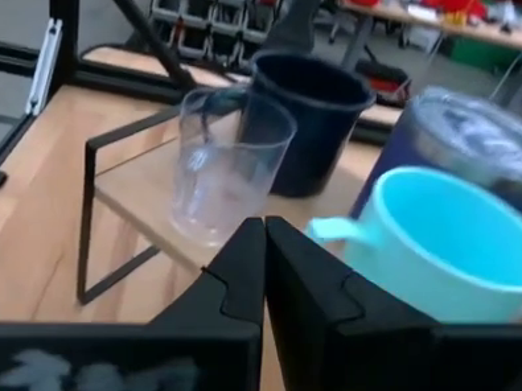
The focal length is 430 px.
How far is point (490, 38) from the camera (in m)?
2.306
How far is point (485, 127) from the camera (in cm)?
28.4
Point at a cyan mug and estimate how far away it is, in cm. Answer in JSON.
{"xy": [446, 246], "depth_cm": 25.1}
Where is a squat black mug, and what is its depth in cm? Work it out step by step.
Position in the image: (290, 74)
Opposite edges: (302, 195), (315, 59)
Size in pixels = √((315 - 302)² + (195 - 59)²) = 137 px
Real size ≈ 11.2 cm
Depth = focal length × real size / size in pixels = 430 × 11.2 / 137 = 35.2 cm
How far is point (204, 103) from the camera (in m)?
0.280
